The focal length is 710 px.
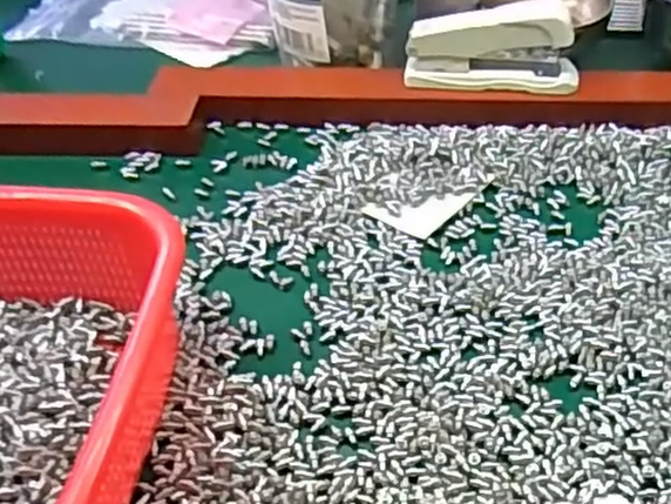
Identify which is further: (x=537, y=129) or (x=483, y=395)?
(x=537, y=129)

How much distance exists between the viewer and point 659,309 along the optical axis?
1.239 feet

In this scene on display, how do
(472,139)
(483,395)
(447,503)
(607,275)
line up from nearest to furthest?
(447,503) < (483,395) < (607,275) < (472,139)

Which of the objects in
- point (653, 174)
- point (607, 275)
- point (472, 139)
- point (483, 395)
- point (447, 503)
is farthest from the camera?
point (472, 139)

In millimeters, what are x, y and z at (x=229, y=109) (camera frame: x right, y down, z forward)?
(-72, -100, 585)

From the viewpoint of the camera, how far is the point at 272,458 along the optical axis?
34.6cm

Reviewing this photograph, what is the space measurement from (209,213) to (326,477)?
0.222 m

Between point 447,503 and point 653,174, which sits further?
point 653,174

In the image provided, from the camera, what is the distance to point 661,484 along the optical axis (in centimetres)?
30.3

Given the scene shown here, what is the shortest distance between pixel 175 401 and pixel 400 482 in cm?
12.7

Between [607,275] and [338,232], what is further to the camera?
[338,232]

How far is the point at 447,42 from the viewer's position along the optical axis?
1.765ft

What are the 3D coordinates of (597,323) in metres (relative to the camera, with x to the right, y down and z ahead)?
(0.146, 0.038, 0.380)

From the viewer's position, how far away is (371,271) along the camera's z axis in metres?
0.441

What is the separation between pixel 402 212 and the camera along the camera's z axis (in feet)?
1.567

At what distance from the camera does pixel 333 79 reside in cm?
59.5

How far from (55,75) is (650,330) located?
551mm

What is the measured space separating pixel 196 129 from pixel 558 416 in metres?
0.347

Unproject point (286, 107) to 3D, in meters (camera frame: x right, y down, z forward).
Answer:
(-0.031, -0.104, 0.585)

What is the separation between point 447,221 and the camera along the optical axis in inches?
18.50

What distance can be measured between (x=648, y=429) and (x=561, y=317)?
8.6 cm

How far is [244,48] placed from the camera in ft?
2.228

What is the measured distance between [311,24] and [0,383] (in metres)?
0.338
